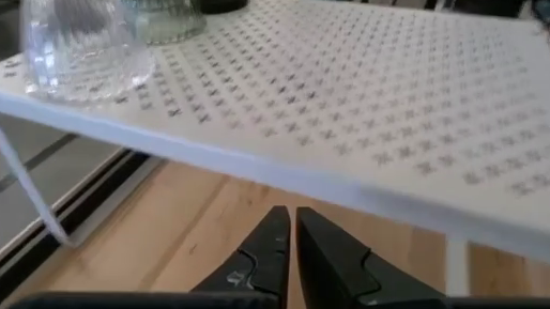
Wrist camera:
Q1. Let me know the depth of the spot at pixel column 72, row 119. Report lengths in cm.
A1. 16.5 centimetres

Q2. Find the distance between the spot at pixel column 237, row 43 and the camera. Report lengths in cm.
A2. 23.3 centimetres

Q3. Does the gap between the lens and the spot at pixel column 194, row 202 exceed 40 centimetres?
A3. no

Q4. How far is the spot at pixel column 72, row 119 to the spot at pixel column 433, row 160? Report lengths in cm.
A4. 16.5 centimetres

